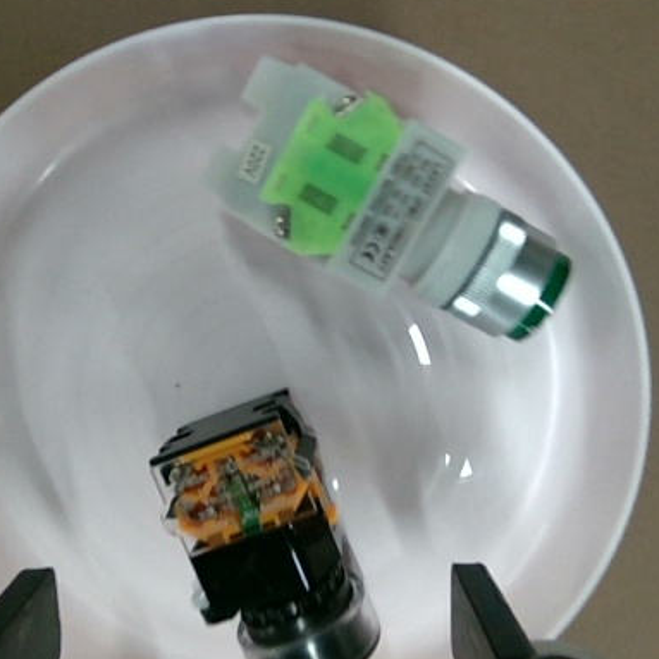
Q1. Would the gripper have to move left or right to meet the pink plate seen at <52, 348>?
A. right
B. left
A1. B

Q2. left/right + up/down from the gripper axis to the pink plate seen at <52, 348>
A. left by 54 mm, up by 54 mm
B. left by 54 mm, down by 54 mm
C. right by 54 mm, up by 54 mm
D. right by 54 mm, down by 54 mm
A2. A

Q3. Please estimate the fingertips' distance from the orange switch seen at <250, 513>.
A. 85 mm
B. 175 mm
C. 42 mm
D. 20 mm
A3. D

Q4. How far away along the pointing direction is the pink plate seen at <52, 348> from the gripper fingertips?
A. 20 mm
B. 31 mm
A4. A

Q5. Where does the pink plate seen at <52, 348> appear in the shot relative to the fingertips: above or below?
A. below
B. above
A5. B

